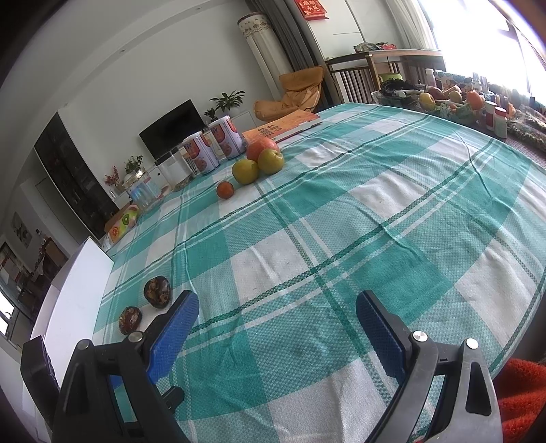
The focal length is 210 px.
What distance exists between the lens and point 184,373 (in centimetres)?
15.6

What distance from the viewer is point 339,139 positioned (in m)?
0.38

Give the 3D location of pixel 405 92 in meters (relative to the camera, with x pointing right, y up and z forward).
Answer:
(0.481, 0.526, 0.535)

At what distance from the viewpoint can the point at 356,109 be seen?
50.6cm

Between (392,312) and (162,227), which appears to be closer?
(392,312)

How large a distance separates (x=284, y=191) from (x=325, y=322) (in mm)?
215

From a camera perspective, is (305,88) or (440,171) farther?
(305,88)

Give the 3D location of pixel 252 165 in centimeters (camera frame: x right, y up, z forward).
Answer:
(-4.3, 12.7, 36.8)

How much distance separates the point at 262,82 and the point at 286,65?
0.47m

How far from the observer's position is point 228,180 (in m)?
0.45

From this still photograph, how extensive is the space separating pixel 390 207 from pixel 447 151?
0.18 metres

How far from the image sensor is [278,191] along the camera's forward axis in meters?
0.33

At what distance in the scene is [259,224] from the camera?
28.1cm

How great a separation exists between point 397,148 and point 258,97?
2825 mm

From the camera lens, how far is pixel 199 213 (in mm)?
390

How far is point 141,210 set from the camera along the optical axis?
1.844 feet

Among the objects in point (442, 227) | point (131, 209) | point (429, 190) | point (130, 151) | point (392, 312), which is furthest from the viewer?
point (130, 151)
